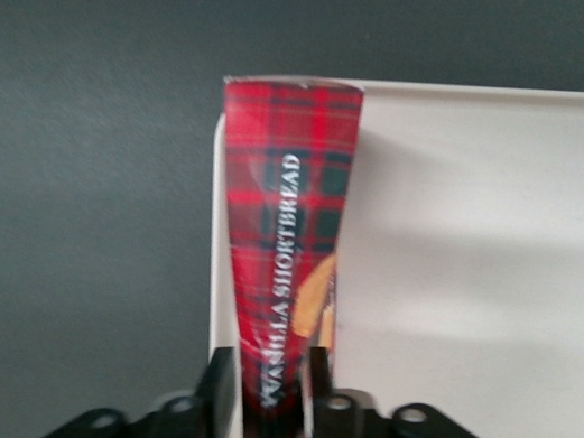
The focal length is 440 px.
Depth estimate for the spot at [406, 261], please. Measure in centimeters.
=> 23.4 cm
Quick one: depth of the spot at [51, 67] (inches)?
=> 9.0 in
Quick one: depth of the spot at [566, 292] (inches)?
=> 9.2 in
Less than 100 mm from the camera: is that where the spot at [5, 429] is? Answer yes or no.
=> no
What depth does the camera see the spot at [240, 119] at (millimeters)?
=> 128 mm
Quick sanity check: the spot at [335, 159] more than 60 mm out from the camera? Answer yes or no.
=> yes
